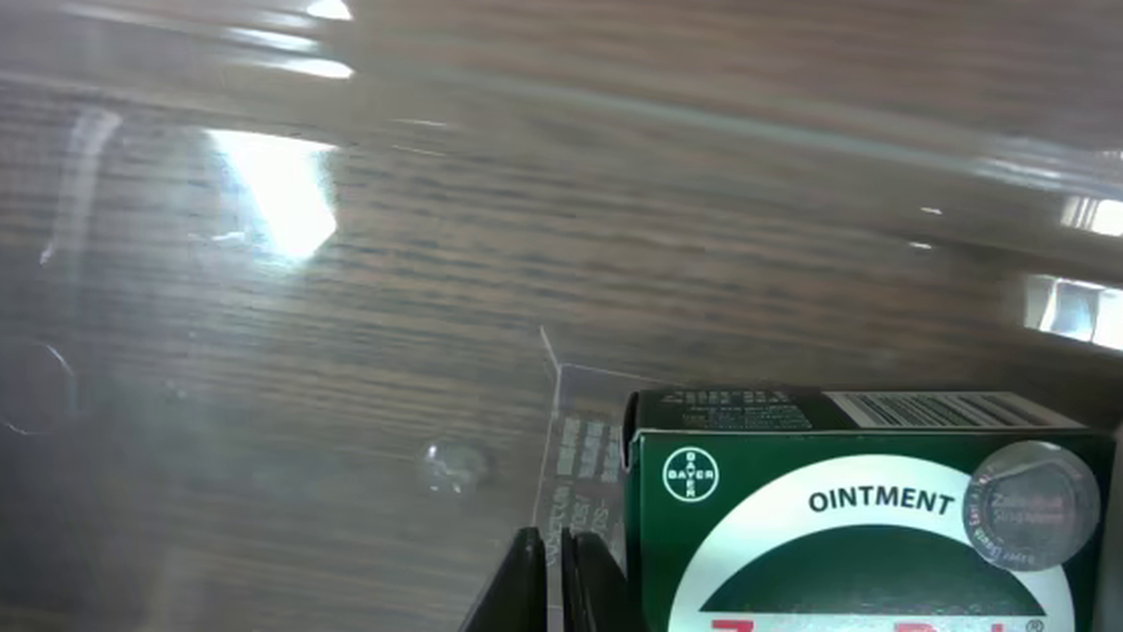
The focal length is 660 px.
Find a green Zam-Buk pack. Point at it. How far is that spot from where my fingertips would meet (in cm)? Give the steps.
Where the fingertips would meet: at (568, 559), depth ~ 9.5 cm
Green Zam-Buk pack: at (865, 523), depth ~ 8.7 cm
Forward = object depth - fingertip depth = 8.7 - 9.5 = -0.8 cm
Right of the fingertips ~ 3.9 cm
Down from the fingertips ~ -0.8 cm
Total distance = sqrt(forward**2 + right**2 + down**2) = sqrt((-0.8)**2 + 3.9**2 + (-0.8)**2) = 4.1 cm
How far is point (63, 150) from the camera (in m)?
0.123
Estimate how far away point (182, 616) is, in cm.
13.8
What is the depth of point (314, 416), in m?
0.128
